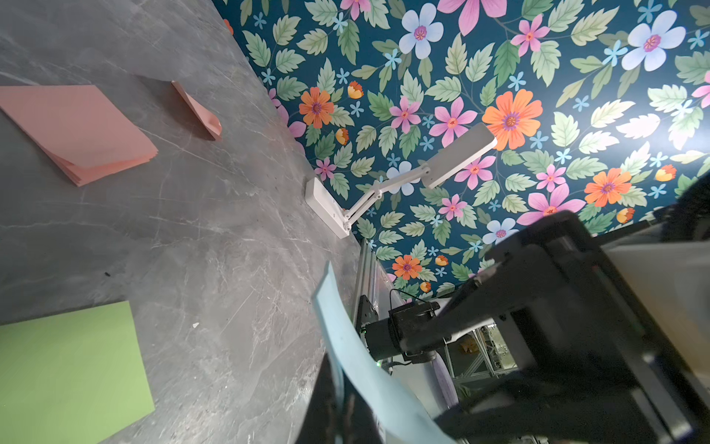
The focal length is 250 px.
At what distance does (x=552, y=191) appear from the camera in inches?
24.46

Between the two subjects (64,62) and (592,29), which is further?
(592,29)

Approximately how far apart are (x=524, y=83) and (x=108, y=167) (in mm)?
712

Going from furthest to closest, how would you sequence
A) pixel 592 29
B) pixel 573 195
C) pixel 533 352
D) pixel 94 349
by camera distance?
pixel 573 195
pixel 592 29
pixel 94 349
pixel 533 352

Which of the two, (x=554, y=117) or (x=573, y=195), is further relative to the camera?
(x=573, y=195)

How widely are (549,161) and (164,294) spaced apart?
2.550 ft

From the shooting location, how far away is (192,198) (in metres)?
0.279

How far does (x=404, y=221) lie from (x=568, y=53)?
0.477 m

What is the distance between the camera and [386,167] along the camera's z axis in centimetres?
66.2

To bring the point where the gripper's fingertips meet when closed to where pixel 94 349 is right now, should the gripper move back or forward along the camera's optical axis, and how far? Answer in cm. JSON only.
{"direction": "forward", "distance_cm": 6.7}

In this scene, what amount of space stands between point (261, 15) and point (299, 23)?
8.7 cm

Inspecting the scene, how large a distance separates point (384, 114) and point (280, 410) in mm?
578

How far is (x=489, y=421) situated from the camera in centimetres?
9.9

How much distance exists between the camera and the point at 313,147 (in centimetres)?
66.4

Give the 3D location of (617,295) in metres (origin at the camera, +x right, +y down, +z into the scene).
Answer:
(0.113, 0.027, 0.102)

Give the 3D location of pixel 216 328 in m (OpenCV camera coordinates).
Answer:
(-0.125, 0.095, 0.243)

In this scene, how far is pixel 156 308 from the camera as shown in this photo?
0.675 ft

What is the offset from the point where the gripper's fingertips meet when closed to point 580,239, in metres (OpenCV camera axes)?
(0.110, -0.044, 0.019)

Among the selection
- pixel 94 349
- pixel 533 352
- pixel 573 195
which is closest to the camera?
pixel 533 352

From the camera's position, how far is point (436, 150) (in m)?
0.624

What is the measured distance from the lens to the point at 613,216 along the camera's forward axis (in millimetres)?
626

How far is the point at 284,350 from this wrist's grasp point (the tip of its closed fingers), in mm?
243

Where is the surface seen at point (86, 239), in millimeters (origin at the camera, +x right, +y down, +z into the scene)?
(-191, 11, 184)

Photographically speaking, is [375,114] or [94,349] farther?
[375,114]

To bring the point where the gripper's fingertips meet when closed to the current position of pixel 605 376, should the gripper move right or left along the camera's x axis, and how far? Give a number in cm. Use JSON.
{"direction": "right", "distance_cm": 10.7}

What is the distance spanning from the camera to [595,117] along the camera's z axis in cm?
53.9

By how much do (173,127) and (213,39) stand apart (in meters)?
0.267
